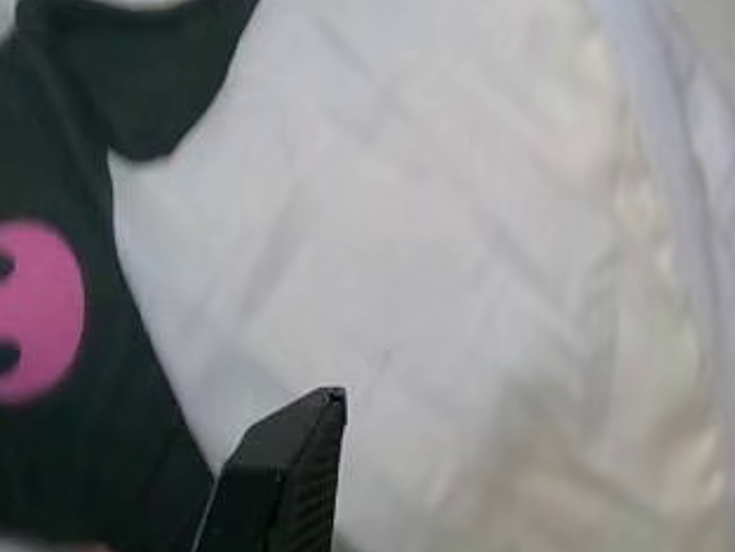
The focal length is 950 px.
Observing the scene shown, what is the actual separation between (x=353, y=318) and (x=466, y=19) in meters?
0.07

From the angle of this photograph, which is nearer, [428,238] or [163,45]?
[428,238]

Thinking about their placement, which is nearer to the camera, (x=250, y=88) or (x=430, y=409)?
(x=430, y=409)

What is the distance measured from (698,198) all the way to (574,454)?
0.220ft

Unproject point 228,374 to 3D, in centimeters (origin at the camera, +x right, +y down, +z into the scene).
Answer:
(-2.8, 2.0, 20.0)

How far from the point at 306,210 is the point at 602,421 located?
0.08 metres

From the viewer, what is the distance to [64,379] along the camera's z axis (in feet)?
0.70

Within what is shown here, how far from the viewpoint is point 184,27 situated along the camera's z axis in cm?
24.0

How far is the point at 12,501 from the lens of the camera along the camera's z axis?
226 millimetres

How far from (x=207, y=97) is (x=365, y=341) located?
0.233 ft

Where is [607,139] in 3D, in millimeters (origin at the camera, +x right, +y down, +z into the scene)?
(53, -30, 208)

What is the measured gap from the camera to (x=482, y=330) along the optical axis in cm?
19.5

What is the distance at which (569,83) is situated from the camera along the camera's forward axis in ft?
0.70

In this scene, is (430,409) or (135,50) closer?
(430,409)

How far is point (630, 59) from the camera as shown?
0.714 feet

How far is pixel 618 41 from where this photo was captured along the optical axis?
0.22m

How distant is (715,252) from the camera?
0.21m

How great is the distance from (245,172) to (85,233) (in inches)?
1.47

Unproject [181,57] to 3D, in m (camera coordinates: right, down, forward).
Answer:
(-0.043, -0.051, 0.235)

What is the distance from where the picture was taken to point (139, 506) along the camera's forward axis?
0.693ft
